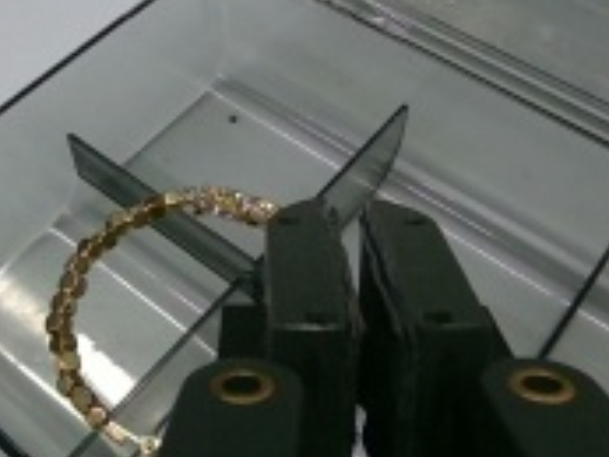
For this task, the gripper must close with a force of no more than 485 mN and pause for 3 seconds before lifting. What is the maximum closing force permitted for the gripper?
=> The maximum permitted closing force is 485 mN.
If I'm looking through this camera, how far away is the open box at (519, 198)?
=> Roughly 0.189 m from the viewpoint.
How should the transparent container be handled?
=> Gently, to avoid scratches or cracks.
Taking 0.1 m as the threshold, is pixel (582, 395) beyond it from the camera? Answer yes or no.
=> no
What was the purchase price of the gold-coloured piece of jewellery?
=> The photo cannot show that.
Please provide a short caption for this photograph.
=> Gripper holding gold-coloured jewellery over a divided container
